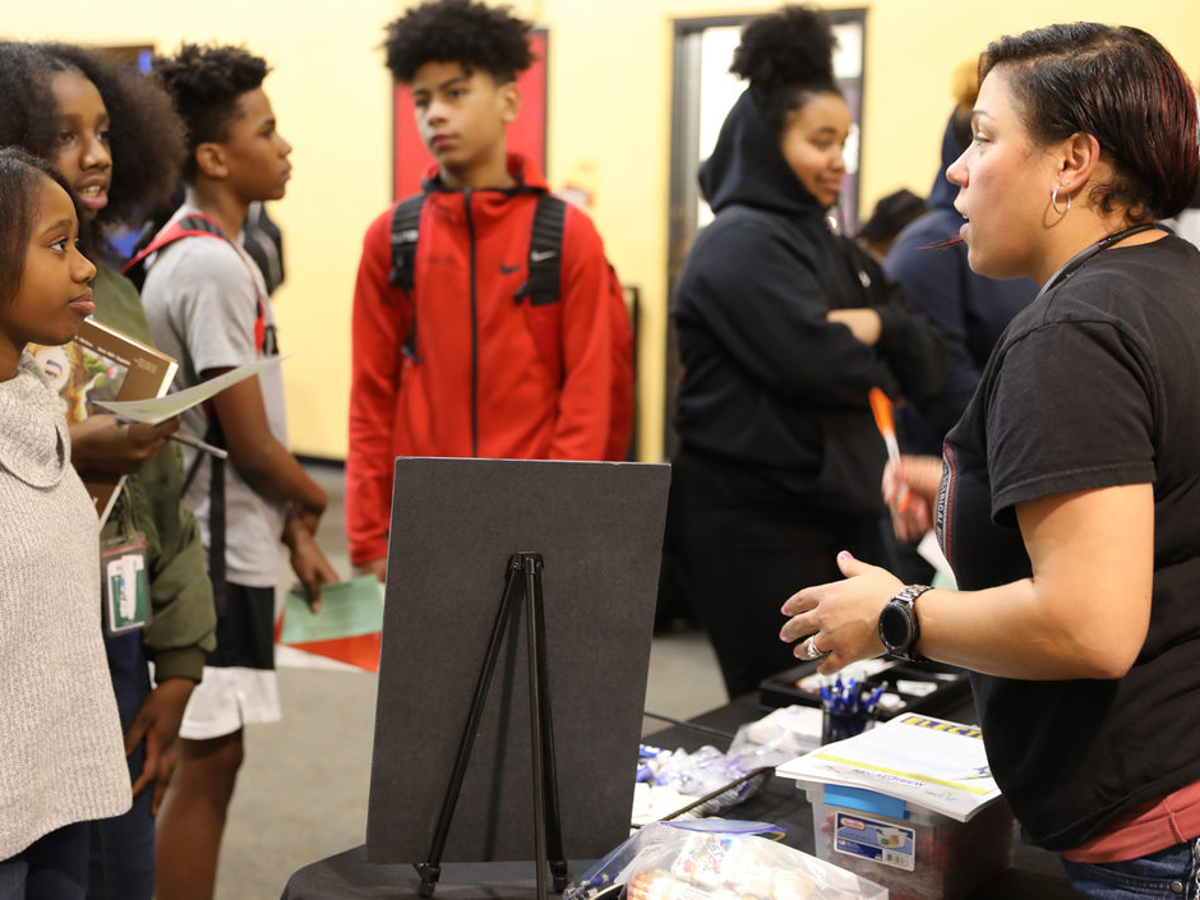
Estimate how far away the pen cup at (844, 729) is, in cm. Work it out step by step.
Edge pixels: (822, 721), (871, 721)
Actual size ≈ 6.3 cm
Apparent size = 871 - 822 = 49 px
Focal length ≈ 1330 px
Depth = focal length · actual size / apparent size = 1330 · 6.3 / 49 = 171.0 cm
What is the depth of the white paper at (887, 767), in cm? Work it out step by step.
Edge pixels: (811, 751), (996, 798)
Actual size ≈ 20.0 cm
Apparent size = √((996 - 811)² + (798 - 751)²) = 191 px
Depth = focal length · actual size / apparent size = 1330 · 20.0 / 191 = 139.3 cm
